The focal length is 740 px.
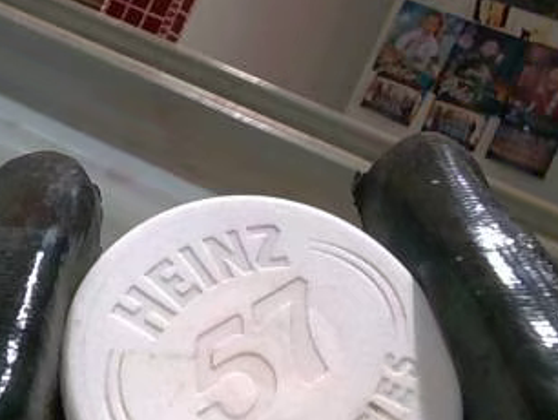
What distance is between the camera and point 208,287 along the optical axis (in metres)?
0.073

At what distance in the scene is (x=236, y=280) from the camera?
0.242 ft

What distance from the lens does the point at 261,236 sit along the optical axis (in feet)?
0.250

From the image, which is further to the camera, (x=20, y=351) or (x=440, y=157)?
(x=440, y=157)

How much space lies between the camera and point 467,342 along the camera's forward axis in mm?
72

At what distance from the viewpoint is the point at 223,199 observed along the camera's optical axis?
7.8 centimetres

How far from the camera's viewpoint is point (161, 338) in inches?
2.75

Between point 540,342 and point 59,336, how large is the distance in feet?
0.140

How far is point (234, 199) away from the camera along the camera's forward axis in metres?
0.078

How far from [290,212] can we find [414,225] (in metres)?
0.015

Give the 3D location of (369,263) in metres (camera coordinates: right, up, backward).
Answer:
(0.009, -0.005, -0.077)

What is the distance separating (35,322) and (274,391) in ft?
0.074

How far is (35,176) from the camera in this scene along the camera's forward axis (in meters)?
0.080

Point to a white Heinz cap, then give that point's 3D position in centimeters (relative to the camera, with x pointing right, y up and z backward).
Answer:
[250,386], at (-0.3, -1.6, -6.9)

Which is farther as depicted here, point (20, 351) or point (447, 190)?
point (447, 190)

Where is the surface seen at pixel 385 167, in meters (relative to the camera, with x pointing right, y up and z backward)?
(0.013, 0.005, -0.094)
